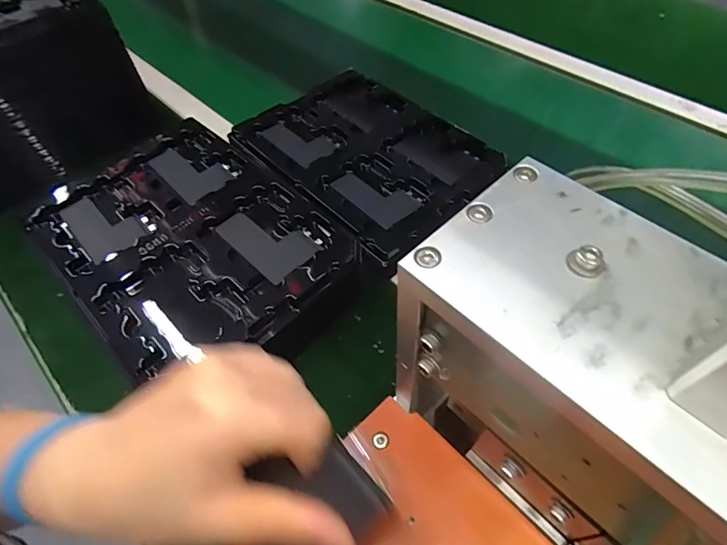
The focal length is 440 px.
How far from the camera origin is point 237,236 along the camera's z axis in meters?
0.416

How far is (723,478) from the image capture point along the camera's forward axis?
0.114 metres

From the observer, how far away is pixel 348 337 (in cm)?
42.2

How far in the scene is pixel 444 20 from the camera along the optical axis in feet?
2.502

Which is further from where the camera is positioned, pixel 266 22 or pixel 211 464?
pixel 266 22

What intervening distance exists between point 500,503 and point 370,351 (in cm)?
23.0

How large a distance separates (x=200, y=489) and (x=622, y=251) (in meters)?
0.187

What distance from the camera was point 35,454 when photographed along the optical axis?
0.673ft

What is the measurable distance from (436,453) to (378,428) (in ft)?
0.116

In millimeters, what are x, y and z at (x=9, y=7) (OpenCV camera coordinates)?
(-397, -298, 493)

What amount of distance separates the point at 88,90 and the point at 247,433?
0.529 m

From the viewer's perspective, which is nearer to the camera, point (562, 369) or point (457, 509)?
point (562, 369)

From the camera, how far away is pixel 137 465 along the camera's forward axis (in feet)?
0.588

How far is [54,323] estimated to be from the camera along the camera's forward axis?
457 millimetres

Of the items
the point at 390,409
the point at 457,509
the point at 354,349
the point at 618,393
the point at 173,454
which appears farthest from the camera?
the point at 354,349

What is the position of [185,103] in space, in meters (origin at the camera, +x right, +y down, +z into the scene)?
(-0.284, -0.269, 0.699)

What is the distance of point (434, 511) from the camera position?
0.232 metres

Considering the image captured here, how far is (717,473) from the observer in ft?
0.377

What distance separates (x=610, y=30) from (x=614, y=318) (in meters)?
0.827

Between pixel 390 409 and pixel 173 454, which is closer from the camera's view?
pixel 173 454

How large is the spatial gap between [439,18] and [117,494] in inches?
32.48

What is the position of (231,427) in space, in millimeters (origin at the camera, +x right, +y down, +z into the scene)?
(-54, 64, 180)

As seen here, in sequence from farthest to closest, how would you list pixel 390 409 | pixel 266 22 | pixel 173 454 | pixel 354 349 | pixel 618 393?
pixel 266 22 > pixel 354 349 > pixel 390 409 > pixel 173 454 > pixel 618 393
